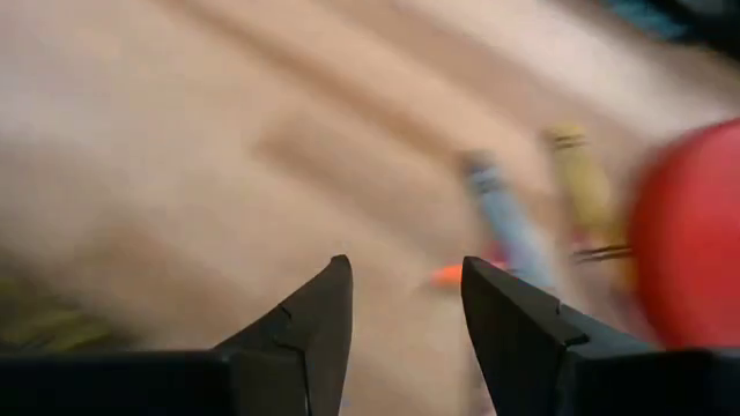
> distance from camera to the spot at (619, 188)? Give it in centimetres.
About 20.2 centimetres.
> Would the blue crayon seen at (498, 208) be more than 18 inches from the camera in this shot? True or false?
False.
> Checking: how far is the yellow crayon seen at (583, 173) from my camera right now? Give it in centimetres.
20.2 centimetres, roughly.
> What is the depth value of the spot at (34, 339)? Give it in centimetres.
Somewhere near 16.8 centimetres.
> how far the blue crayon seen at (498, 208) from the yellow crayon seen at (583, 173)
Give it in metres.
About 0.052 metres apart.
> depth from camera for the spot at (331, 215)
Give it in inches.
Close to 7.5 inches.
